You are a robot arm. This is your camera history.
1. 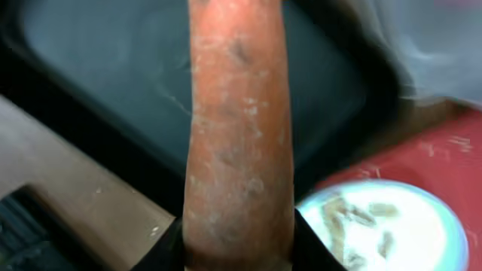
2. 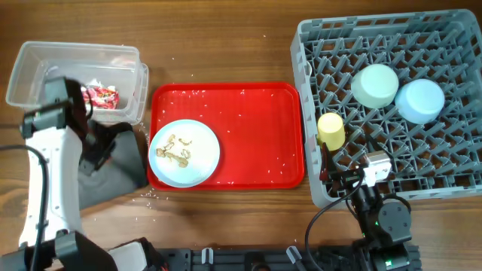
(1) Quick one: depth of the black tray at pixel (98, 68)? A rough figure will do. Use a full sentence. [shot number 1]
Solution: The distance between the lens and the black tray at pixel (98, 68) is 8 in.
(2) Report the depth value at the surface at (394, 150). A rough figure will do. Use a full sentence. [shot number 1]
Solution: The camera sees the surface at (394, 150) at a depth of 8 in.
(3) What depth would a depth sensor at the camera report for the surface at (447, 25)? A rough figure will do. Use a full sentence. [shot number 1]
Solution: From where the picture was taken, the surface at (447, 25) is about 7 in away.
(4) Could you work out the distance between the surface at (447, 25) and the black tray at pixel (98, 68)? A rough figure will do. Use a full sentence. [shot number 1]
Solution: The estimated distance from the black tray at pixel (98, 68) to the surface at (447, 25) is 11 in.
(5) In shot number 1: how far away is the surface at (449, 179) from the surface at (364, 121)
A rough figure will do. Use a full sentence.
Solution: distance from the surface at (364, 121) to the surface at (449, 179) is roughly 4 in
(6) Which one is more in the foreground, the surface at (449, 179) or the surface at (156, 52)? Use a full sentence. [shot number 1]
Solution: Comparing how far the surface at (449, 179) and the surface at (156, 52) are from the camera, the nearer is the surface at (156, 52).
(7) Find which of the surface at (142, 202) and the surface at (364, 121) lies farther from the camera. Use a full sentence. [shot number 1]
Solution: Of the two, the surface at (142, 202) and the surface at (364, 121), the farther is the surface at (142, 202).
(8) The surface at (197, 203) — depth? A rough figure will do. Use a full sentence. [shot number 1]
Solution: The range from the camera to the surface at (197, 203) is 3 in.
